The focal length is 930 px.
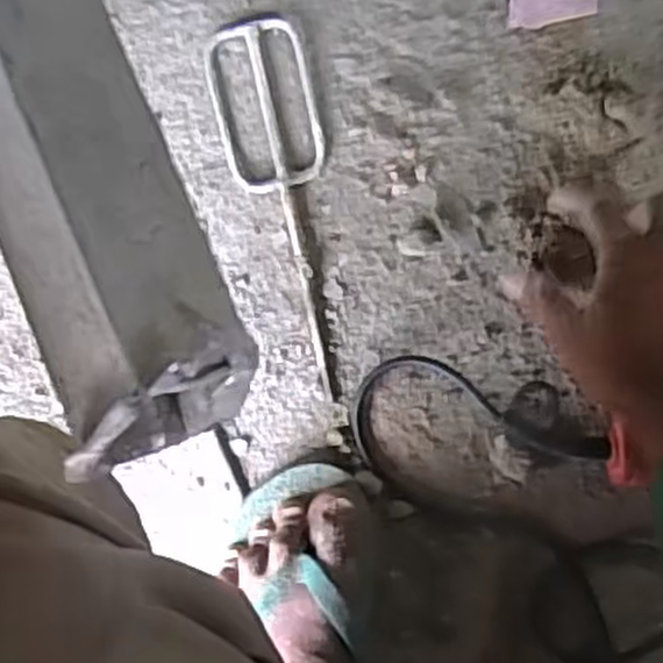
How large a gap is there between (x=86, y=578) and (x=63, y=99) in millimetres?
134

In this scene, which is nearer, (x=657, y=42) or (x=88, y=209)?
(x=88, y=209)

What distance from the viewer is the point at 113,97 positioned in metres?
0.176

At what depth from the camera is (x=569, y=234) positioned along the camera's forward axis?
594mm

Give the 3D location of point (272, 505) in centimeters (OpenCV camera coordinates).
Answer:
(-3.7, 11.4, 59.2)

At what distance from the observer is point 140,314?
0.157 metres

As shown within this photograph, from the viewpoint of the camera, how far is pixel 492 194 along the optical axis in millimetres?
605

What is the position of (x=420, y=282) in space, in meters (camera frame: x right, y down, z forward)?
(0.059, -0.031, 0.611)

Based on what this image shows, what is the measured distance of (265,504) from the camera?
1.946 ft

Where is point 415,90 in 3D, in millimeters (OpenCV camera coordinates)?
(55, -151, 603)

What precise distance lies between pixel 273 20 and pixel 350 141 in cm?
8.7

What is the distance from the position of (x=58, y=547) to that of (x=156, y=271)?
0.119 metres

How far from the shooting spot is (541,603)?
0.614 meters

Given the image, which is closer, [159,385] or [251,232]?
[159,385]

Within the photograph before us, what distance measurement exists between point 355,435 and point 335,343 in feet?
0.203

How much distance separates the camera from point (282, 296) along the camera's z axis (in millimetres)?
612

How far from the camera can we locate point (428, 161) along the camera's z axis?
60.4 cm

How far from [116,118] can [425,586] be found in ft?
1.638

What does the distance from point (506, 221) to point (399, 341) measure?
104mm

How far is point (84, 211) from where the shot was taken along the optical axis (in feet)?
0.534
